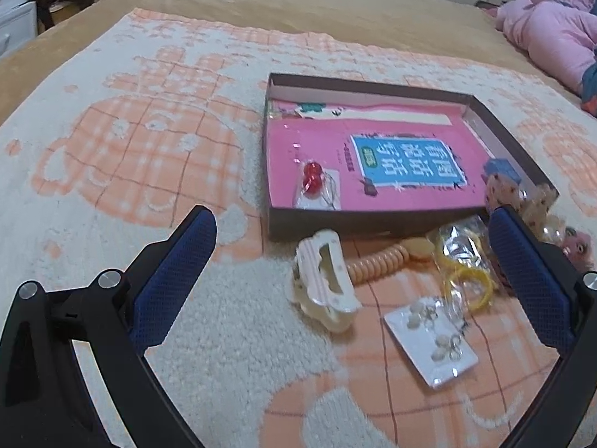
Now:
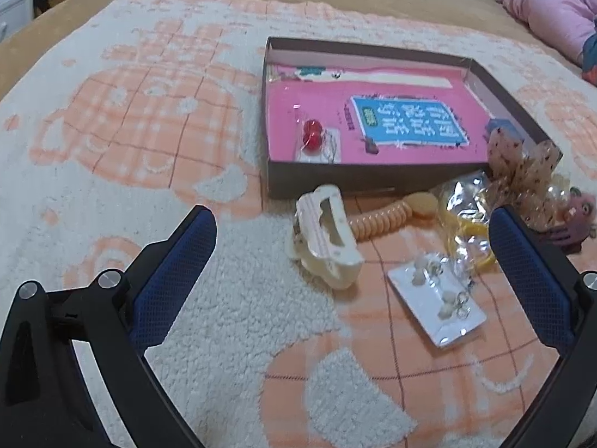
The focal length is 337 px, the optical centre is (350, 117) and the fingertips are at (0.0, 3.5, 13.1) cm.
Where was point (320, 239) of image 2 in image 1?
[319, 286]
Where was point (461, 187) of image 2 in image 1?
[457, 232]
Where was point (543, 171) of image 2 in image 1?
[538, 214]
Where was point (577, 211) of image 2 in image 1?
[572, 251]
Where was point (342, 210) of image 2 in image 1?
[341, 257]
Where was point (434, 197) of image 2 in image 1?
[431, 241]
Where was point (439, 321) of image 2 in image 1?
[432, 363]
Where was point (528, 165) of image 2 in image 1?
[524, 208]
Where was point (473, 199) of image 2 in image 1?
[469, 243]
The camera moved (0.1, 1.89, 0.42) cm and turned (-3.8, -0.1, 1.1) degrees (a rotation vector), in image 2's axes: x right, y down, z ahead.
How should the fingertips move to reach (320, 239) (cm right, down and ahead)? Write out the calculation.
Match in image 1: (319, 286)
Lens distortion: too large to triangulate
Depth ≈ 19.1 cm
Right of the camera ≈ -1.8 cm
Down from the camera ≈ 7.3 cm
Offset = (right, down, depth) - fingertips = (-1.8, 7.3, 19.1) - (0.0, 3.5, 13.1) = (-1.8, 3.8, 6.0) cm
Is that point where the fingertips would close? no
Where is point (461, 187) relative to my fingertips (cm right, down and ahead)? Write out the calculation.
Match in image 1: (457, 232)
Lens distortion: too large to triangulate
Depth ≈ 25.9 cm
Right of the camera ≈ 9.0 cm
Down from the camera ≈ 5.7 cm
Offset = (right, down, depth) - fingertips = (9.0, 5.7, 25.9) - (0.0, 3.5, 13.1) = (9.0, 2.2, 12.8) cm
Is that point where the fingertips would close? no
